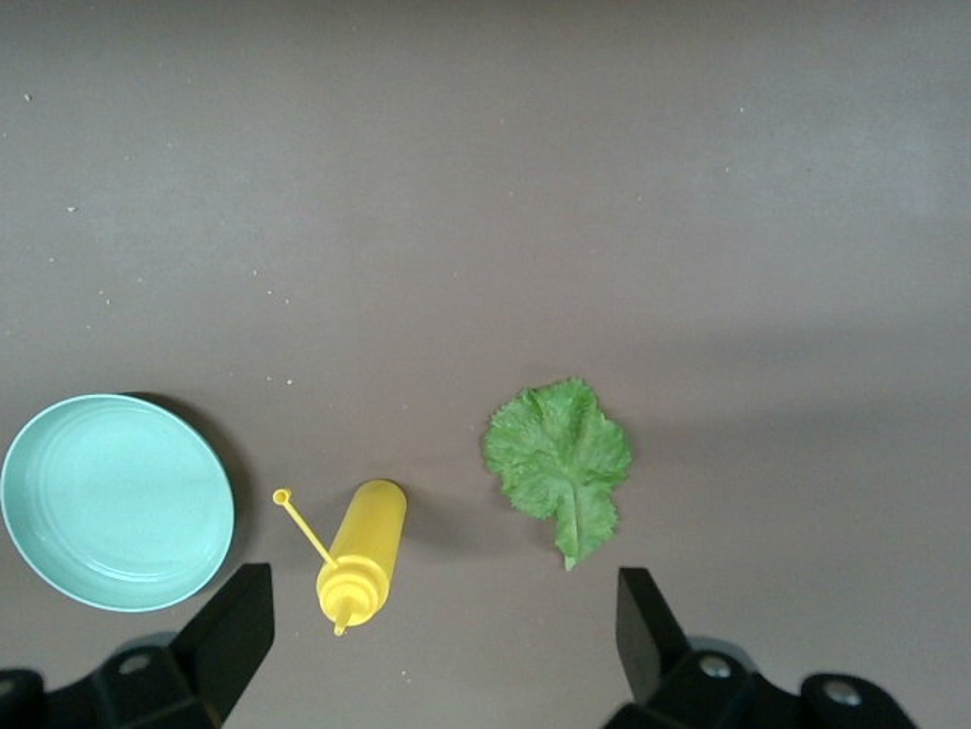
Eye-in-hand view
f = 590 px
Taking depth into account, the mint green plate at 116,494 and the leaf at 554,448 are 39.0 centimeters apart.
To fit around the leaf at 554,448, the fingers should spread 11.3 centimeters.
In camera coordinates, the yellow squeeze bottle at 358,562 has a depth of 38.4 centimeters.
